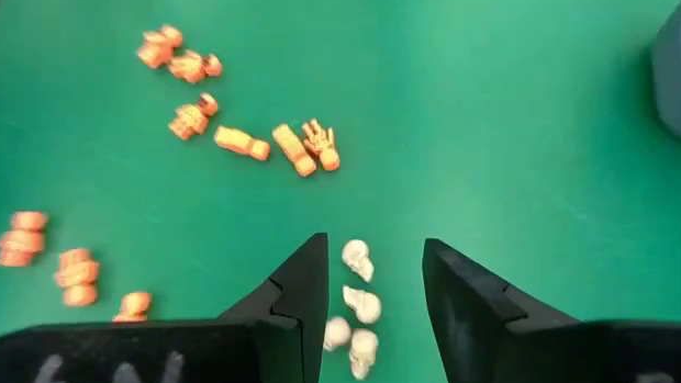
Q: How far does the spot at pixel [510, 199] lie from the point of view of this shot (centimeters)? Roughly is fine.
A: 22 centimeters
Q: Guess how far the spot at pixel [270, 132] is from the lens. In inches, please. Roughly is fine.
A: 10 inches
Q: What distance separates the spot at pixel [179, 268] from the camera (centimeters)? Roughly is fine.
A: 23 centimeters
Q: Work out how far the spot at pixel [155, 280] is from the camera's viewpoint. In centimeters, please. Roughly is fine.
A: 23 centimeters
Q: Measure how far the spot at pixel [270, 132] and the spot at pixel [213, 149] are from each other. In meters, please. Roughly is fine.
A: 0.04 meters
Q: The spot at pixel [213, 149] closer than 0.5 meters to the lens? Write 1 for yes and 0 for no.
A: 1
